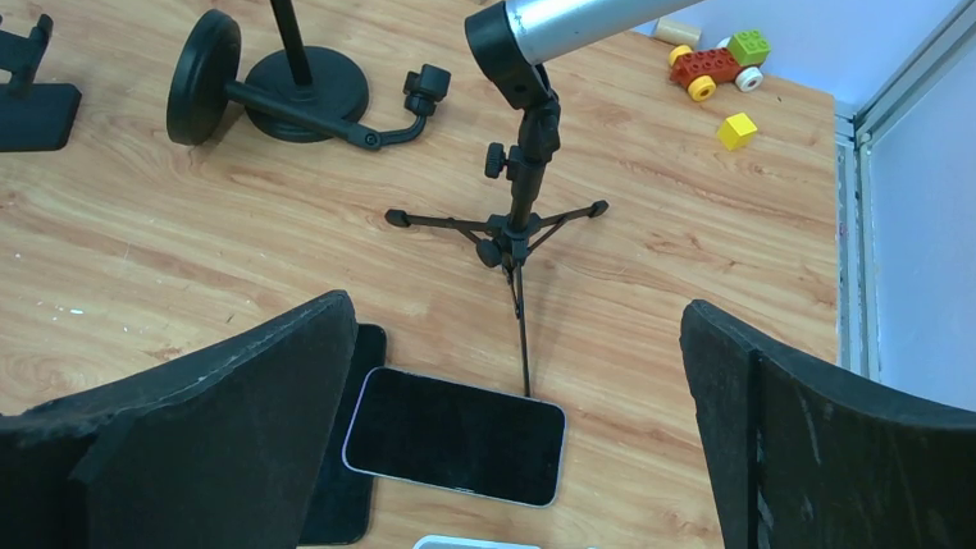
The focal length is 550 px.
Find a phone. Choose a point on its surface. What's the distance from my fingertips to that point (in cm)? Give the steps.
Where the fingertips would meet: at (515, 305), depth ≈ 14.9 cm
Phone: at (446, 434), depth ≈ 37.9 cm
Ahead = object depth - fingertip depth = 37.9 - 14.9 = 23.0 cm
Right of the fingertips ≈ -5.7 cm
Down from the fingertips ≈ 11.7 cm
Straight-line distance = √(ahead² + right² + down²) = √(23.0² + (-5.7)² + 11.7²) = 26.4 cm
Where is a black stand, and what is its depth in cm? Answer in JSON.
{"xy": [504, 248], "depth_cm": 40.6}
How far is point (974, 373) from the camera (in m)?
0.41
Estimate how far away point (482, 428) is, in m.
0.39
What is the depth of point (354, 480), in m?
0.36
